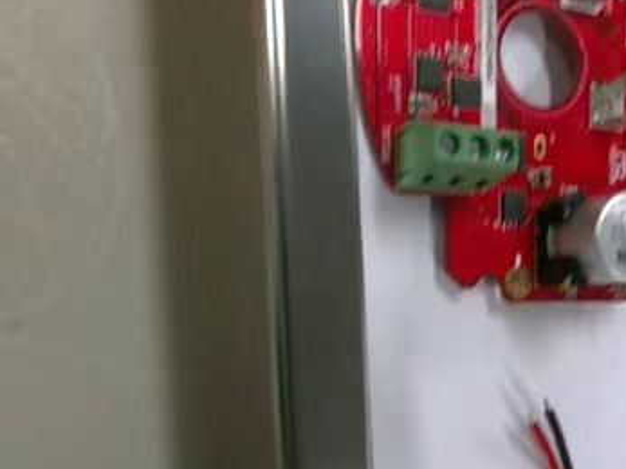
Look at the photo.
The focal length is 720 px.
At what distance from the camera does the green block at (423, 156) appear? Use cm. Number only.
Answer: 11.4
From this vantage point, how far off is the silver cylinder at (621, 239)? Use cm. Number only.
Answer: 12.5
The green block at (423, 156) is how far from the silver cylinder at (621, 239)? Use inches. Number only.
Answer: 1.5
